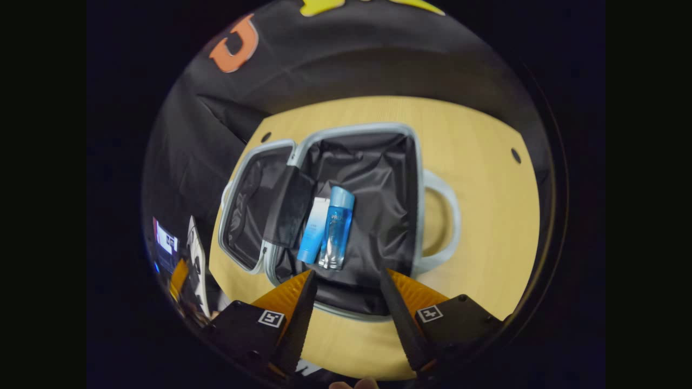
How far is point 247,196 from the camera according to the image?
395mm

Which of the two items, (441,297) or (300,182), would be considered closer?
(441,297)

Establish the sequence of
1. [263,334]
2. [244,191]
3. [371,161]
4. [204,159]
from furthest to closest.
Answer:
[204,159], [244,191], [371,161], [263,334]

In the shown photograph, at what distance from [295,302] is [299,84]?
64.0 centimetres

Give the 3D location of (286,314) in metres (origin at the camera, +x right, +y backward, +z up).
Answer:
(-0.030, -0.076, -0.063)

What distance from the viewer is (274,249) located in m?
0.277

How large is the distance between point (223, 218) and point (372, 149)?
396 millimetres

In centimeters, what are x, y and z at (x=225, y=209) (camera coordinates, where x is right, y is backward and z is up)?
(-30.2, -38.4, 0.3)

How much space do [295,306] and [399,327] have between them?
0.062 m

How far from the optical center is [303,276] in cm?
12.9

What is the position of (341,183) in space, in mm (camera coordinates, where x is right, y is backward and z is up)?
(-2, -301, 53)

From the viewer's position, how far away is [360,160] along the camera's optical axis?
301 mm

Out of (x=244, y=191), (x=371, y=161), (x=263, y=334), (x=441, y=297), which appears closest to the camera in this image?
(x=263, y=334)

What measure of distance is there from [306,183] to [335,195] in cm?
7.1

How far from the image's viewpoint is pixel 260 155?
409mm

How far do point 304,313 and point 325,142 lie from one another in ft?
1.032

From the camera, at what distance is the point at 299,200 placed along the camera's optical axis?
0.978 feet

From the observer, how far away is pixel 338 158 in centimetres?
32.1

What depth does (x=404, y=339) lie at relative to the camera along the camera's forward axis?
0.065 m

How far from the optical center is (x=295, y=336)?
6.7 cm

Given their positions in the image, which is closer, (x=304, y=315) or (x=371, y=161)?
(x=304, y=315)
